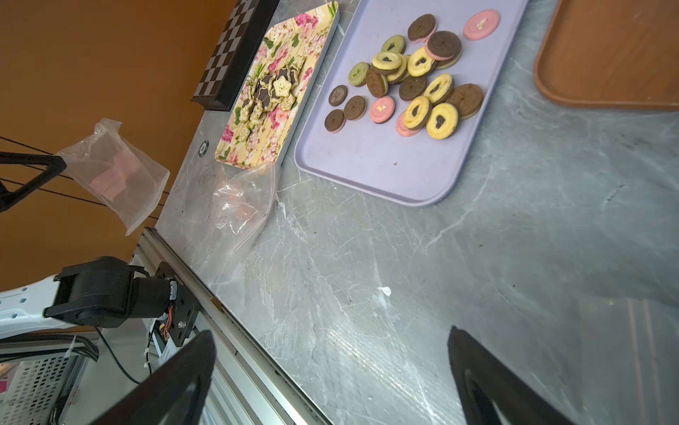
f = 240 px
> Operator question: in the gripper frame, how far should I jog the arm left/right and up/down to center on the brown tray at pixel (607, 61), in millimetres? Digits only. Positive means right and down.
[+202, -99]
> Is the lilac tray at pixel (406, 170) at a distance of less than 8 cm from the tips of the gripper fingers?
no
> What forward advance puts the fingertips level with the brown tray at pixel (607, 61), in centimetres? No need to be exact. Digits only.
14
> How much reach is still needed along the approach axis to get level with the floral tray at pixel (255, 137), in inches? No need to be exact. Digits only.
15
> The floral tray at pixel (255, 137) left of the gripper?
yes
